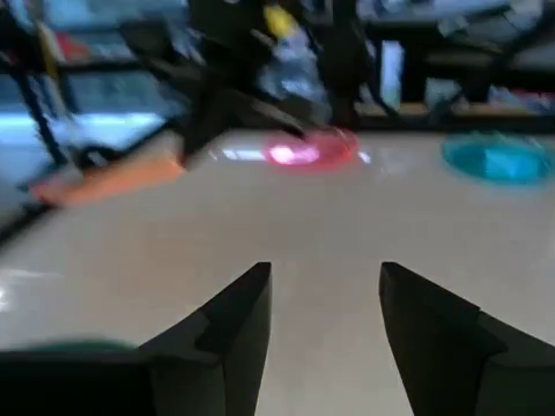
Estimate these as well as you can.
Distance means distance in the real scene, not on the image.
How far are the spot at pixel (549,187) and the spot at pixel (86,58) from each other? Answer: 240.2 cm
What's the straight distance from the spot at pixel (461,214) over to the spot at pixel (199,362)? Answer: 43.8 cm
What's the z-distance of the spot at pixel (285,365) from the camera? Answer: 27.8 cm
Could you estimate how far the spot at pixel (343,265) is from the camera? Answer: 36.8 cm
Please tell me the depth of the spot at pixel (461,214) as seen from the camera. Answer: 42.4 cm
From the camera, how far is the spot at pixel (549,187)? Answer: 45.6 cm
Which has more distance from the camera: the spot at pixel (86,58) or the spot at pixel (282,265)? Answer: the spot at pixel (86,58)
